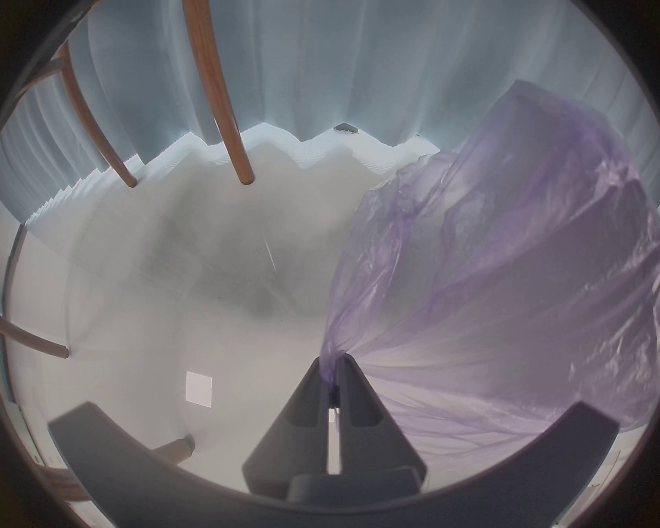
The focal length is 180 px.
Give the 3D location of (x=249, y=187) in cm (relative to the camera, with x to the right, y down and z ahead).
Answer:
(-14.8, -14.2, 29.3)

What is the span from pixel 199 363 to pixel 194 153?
1.524 ft

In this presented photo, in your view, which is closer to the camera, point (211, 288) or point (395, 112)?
point (211, 288)

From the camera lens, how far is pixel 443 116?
28.7 centimetres

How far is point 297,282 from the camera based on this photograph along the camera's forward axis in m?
0.235

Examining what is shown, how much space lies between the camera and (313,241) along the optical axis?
262 millimetres

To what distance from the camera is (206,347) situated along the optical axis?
18.6 centimetres

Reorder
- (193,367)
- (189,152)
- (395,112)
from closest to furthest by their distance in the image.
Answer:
(193,367), (395,112), (189,152)

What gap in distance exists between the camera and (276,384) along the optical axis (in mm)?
181

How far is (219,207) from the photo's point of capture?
0.886ft

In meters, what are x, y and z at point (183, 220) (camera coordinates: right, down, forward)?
(-0.257, -0.078, 0.253)

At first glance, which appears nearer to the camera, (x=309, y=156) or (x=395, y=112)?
(x=395, y=112)

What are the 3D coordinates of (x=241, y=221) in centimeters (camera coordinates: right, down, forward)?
(-14.2, -7.0, 26.3)

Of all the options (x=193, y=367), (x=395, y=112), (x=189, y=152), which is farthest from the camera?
(x=189, y=152)

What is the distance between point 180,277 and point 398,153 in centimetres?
52.2

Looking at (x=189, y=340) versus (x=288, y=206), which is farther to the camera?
(x=288, y=206)

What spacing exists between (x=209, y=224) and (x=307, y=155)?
241mm

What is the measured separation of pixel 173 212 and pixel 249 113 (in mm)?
262

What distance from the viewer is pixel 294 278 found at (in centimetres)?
23.6

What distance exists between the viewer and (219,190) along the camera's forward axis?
285mm

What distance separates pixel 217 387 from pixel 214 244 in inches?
7.89

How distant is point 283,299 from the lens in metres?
0.224

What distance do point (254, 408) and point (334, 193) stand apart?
34.5 centimetres
